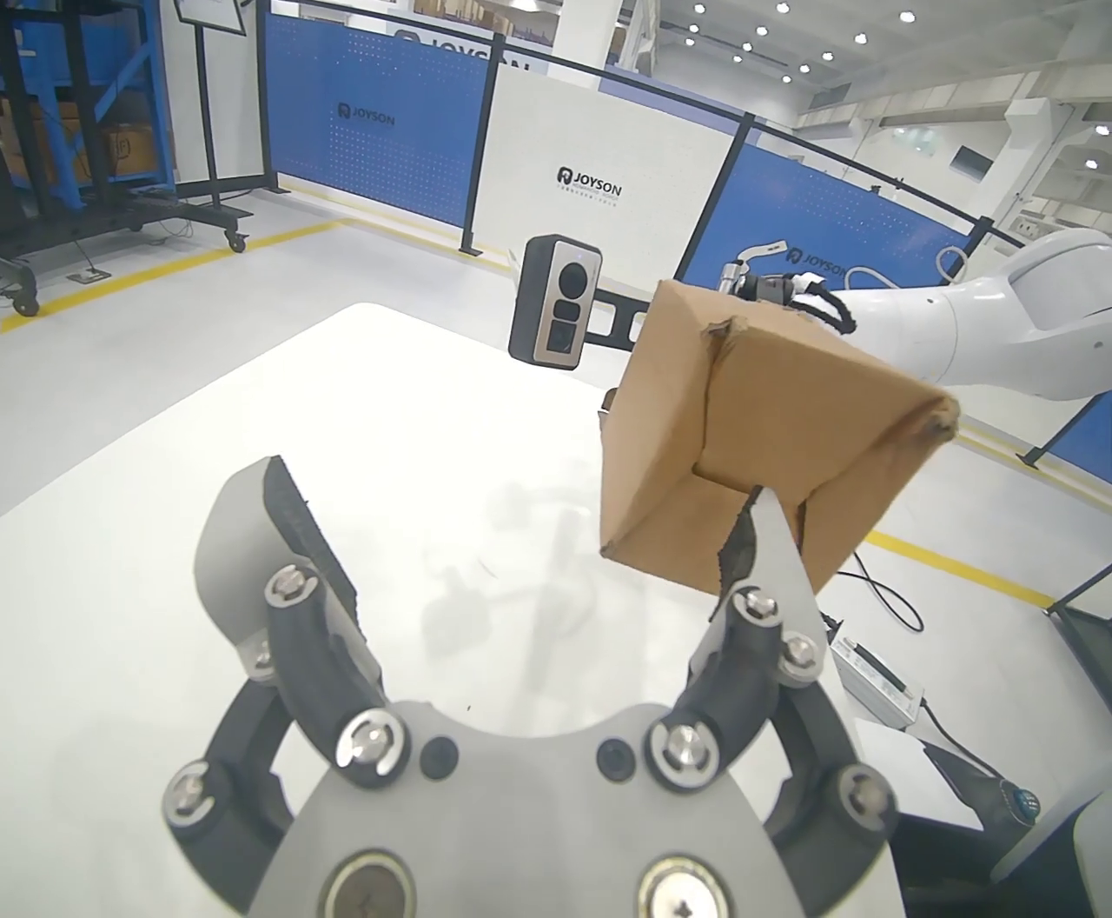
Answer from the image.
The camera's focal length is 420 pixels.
Question: With the least rotation, the arm should get the blue fence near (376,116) off the edge of the image. Should the camera yaw right or left?
Answer: Right.

Question: After a horizontal flip of this frame, like a selfie preview, where would the blue fence appear: left or right?
Answer: Right.

